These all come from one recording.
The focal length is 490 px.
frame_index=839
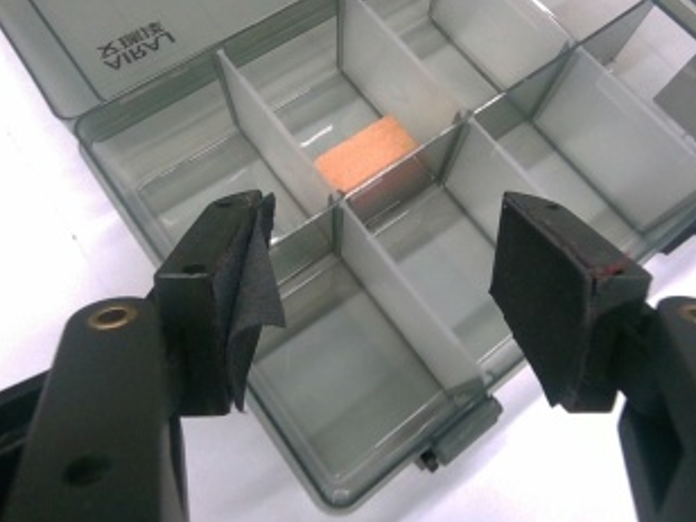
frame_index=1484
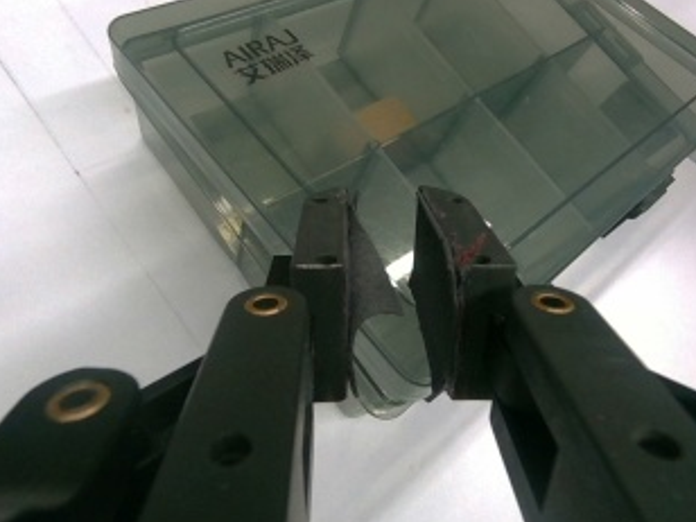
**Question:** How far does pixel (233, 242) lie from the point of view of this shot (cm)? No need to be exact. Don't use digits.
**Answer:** sixteen centimetres

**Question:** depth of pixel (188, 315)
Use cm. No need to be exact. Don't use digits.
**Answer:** sixteen centimetres

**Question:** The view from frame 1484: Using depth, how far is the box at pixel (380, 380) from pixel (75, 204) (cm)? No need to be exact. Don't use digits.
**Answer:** twelve centimetres

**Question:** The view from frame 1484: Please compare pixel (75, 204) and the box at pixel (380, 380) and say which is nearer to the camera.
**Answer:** the box at pixel (380, 380)

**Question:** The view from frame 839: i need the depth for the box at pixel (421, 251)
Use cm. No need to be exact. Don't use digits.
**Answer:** eighteen centimetres

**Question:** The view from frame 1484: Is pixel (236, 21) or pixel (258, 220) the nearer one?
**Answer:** pixel (258, 220)

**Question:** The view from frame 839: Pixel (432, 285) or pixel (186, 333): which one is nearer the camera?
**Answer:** pixel (186, 333)

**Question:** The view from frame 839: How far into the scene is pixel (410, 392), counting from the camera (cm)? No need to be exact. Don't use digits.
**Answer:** sixteen centimetres

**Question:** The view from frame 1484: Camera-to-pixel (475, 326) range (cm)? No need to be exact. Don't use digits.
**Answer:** eight centimetres

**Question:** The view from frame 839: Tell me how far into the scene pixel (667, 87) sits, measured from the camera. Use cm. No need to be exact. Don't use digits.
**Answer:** nineteen centimetres

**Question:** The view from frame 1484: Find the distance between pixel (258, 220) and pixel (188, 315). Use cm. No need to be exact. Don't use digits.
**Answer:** five centimetres

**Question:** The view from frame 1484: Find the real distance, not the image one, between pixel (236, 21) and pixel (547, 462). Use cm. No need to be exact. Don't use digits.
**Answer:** fifteen centimetres

